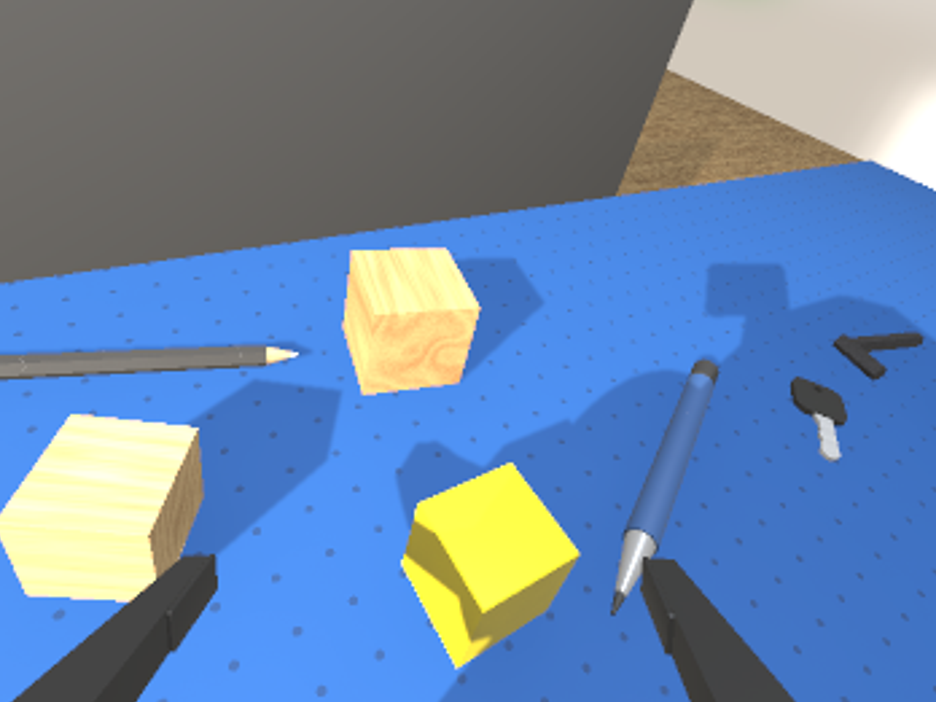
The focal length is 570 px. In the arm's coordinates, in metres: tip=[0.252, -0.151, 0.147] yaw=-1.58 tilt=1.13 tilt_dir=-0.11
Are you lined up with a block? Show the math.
Block: pixel (485, 560)
Going straight down, the gripper lands at: (393, 679)
Gap right in the image ~ 0.016 m
Gap up in the image ~ 0.015 m
Image right, in the arm's axes = (cos(yaw), sin(yaw)) = (cos(-1.58), sin(-1.58)) = (-0.009, -1.000)
Image up, in the arm's axes = (-sin(yaw), cos(yaw)) = (1.000, -0.009)
Move = gap right * image right + gap up * image up = 0.016 * (-0.009, -1.000) + 0.015 * (1.000, -0.009) = (0.015, -0.016) m
New position = tip + move = (0.252, -0.151) + (0.015, -0.016) = (0.267, -0.167) m
Distance to move = sqrt(0.015**2 + (-0.016)**2) = 0.022 m
Lined up (within 0.02 m)? 0.022 >= 0.02, so no
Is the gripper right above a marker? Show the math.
Marker: pixel (663, 480)
Going straight down, the gripper lands at: (393, 679)
Gap right in the image ~ 0.082 m
Gap up in the image ~ 0.063 m
Image right, in the arm's axes = (cos(yaw), sin(yaw)) = (cos(-1.58), sin(-1.58)) = (-0.009, -1.000)
Image up, in the arm's axes = (-sin(yaw), cos(yaw)) = (1.000, -0.009)
Move = gap right * image right + gap up * image up = 0.082 * (-0.009, -1.000) + 0.063 * (1.000, -0.009) = (0.062, -0.083) m
New position = tip + move = (0.252, -0.151) + (0.062, -0.083) = (0.314, -0.234) m
Distance to move = sqrt(0.062**2 + (-0.083)**2) = 0.104 m
Lined up (within 0.02 m)? 0.104 >= 0.02, so no
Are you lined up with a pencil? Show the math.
Pencil: pixel (92, 364)
Going straight down, the gripper lands at: (393, 679)
Gap right in the image ~ -0.110 m
Gap up in the image ~ 0.079 m
Image right, in the arm's axes = (cos(yaw), sin(yaw)) = (cos(-1.58), sin(-1.58)) = (-0.009, -1.000)
Image up, in the arm's axes = (-sin(yaw), cos(yaw)) = (1.000, -0.009)
Move = gap right * image right + gap up * image up = -0.110 * (-0.009, -1.000) + 0.079 * (1.000, -0.009) = (0.080, 0.109) m
New position = tip + move = (0.252, -0.151) + (0.080, 0.109) = (0.332, -0.042) m
Distance to move = sqrt(0.080**2 + 0.109**2) = 0.135 m
Lined up (within 0.02 m)? 0.135 >= 0.02, so no
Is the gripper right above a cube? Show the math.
Cube: pixel (103, 509)
Going straight down, the gripper lands at: (393, 679)
Gap right in the image ~ -0.070 m
Gap up in the image ~ 0.016 m
Image right, in the arm's axes = (cos(yaw), sin(yaw)) = (cos(-1.58), sin(-1.58)) = (-0.009, -1.000)
Image up, in the arm's axes = (-sin(yaw), cos(yaw)) = (1.000, -0.009)
Move = gap right * image right + gap up * image up = -0.070 * (-0.009, -1.000) + 0.016 * (1.000, -0.009) = (0.017, 0.070) m
New position = tip + move = (0.252, -0.151) + (0.017, 0.070) = (0.269, -0.081) m
Distance to move = sqrt(0.017**2 + 0.070**2) = 0.072 m
Lined up (within 0.02 m)? 0.072 >= 0.02, so no
